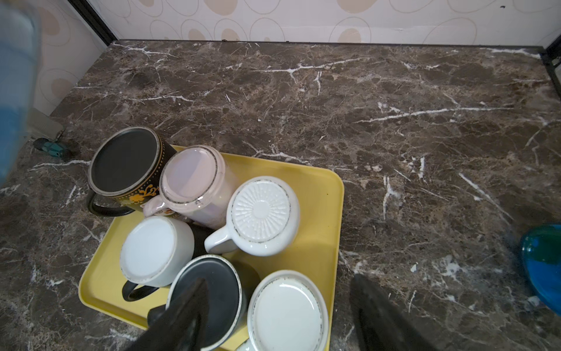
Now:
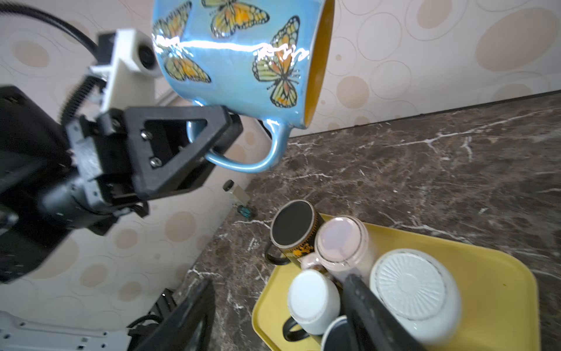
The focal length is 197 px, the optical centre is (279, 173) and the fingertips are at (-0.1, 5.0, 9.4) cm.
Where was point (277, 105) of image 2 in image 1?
out of view
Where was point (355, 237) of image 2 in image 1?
[209, 169]
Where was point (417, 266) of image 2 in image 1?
[270, 192]
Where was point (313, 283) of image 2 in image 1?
[157, 232]
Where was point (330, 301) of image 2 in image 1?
[178, 248]
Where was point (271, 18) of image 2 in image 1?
out of view
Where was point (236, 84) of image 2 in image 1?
out of view
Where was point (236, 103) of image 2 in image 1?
out of view
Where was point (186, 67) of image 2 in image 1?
out of view
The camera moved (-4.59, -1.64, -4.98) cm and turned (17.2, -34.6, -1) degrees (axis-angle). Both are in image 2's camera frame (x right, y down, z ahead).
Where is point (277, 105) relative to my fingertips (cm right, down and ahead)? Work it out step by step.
Match in image 1: out of view, so can't triangulate
Depth ~ 12.8 cm
Right of the camera ~ -0.2 cm
Down from the camera ~ -4.1 cm
Offset = (right, down, depth) - fingertips = (-0.2, -4.1, 12.8) - (-0.1, 5.0, 9.4) = (-0.1, -9.1, 3.4) cm
Would closing now pinch that exact spot? no
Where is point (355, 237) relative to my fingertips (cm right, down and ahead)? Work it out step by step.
Match in image 1: (209, 169)
Lens distortion: small
With the camera's turn undone = (209, 169) rotated by (-17.2, 34.6, 1) degrees = (332, 231)
Parallax in x = 332 - 355 = -23 px
Pixels from centre = 332 - 279 = 53 px
Depth = (focal length * move right - pixels from centre * move ahead) / parallax = (197 * (-4.59) - 53 * (-4.98)) / (-23) = (-904.23 - (-263.94)) / (-23) = -640.29 / (-23) = 27.8 cm
Right of the camera ~ 10.7 cm
Down from the camera ~ 8.4 cm
Offset = (right, down, depth) - fingertips = (10.7, 8.4, 27.8) - (-0.1, 5.0, 9.4) = (10.8, 3.4, 18.4) cm
Would closing now pinch that exact spot? no
